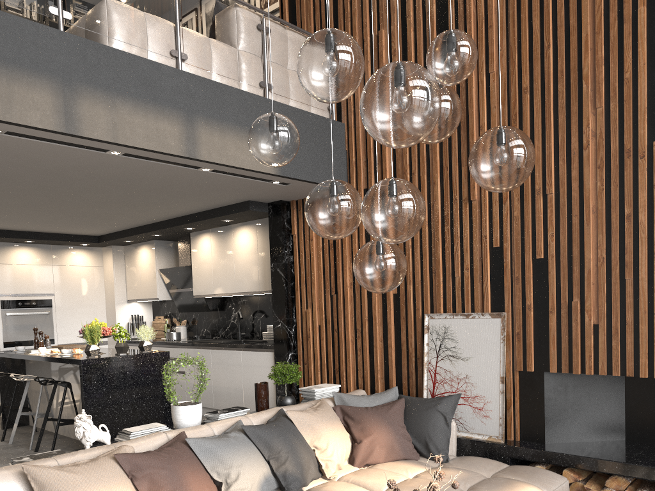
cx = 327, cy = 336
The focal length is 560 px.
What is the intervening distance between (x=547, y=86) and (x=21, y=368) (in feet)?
20.6

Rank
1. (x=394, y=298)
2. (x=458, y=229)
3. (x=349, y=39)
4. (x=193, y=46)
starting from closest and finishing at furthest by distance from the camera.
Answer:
(x=349, y=39) < (x=193, y=46) < (x=458, y=229) < (x=394, y=298)

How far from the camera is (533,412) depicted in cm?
425

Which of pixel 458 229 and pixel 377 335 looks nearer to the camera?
pixel 458 229

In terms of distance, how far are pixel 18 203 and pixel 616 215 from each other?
5.20 metres

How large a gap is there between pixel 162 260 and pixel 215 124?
4009 millimetres

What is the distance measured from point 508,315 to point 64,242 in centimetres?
614

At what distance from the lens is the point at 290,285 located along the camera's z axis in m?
5.83

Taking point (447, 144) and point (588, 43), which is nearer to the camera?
point (588, 43)

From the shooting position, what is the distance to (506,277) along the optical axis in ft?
14.0

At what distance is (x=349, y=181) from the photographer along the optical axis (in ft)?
17.3

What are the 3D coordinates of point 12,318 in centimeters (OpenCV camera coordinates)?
(-421, -24, 749)

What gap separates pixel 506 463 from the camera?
422 centimetres

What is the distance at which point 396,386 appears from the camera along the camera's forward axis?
186 inches

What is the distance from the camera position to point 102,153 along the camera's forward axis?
12.5 feet

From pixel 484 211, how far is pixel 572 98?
95 centimetres

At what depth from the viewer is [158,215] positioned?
639 centimetres

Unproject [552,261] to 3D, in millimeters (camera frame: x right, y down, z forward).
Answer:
(1622, -540, 4040)

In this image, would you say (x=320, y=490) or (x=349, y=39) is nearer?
(x=349, y=39)

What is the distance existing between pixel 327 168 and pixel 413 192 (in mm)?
3264

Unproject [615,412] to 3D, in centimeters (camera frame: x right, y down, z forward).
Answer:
(216, 57, 421)

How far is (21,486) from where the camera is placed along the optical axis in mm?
2749

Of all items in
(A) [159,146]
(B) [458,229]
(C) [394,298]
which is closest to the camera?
(A) [159,146]
